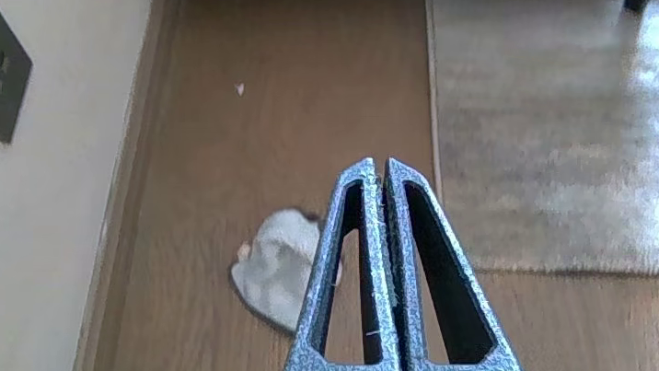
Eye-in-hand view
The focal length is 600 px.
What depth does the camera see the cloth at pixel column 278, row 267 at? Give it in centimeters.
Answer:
70.9 cm
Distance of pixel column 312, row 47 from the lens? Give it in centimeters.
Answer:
92.4 cm
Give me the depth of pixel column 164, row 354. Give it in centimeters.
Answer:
70.7 cm
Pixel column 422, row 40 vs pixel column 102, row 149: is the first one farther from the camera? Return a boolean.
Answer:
true
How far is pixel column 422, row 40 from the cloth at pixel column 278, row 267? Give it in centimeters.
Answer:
43.6 cm
